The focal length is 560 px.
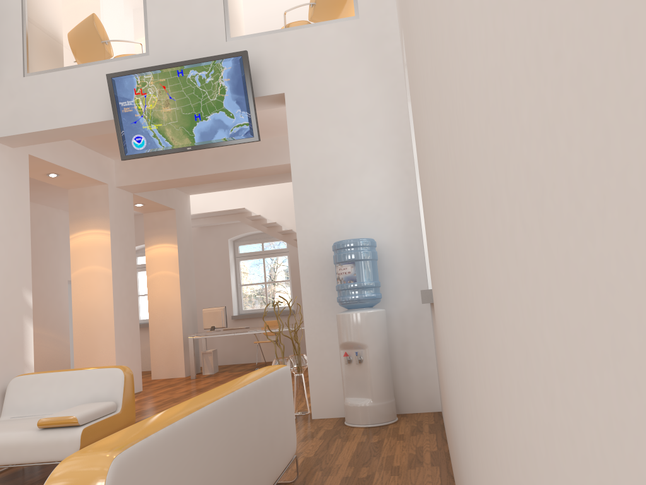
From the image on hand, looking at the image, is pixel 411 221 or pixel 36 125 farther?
pixel 36 125

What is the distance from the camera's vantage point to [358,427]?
4.38 meters

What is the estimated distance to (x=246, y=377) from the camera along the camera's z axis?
2.52 metres

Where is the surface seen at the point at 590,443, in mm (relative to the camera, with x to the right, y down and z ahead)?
(123, 93, 258)

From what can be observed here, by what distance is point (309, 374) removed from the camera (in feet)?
16.2

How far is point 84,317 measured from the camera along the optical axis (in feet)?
25.7

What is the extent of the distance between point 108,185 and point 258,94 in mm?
3685

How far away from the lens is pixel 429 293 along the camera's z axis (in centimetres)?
325

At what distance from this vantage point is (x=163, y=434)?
1495 mm

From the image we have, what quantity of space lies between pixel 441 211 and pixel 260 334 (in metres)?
10.6

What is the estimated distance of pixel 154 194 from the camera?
30.8 feet

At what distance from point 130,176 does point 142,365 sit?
5.36 meters

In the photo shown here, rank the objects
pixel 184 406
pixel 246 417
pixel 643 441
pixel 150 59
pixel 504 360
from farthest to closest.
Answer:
pixel 150 59 → pixel 246 417 → pixel 184 406 → pixel 504 360 → pixel 643 441

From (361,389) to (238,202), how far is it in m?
8.09

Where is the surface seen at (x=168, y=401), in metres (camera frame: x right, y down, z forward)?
(-1.90, 1.96, 6.89)

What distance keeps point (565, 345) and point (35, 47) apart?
669 centimetres

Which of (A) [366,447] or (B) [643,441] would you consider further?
(A) [366,447]

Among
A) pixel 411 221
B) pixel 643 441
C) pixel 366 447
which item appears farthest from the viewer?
pixel 411 221

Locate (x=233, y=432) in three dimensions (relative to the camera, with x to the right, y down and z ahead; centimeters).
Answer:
(-33, 70, 205)

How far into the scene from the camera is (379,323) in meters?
4.50

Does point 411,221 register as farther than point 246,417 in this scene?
Yes

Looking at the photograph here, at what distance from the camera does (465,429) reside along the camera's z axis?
1300 millimetres

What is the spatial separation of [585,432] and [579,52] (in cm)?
17
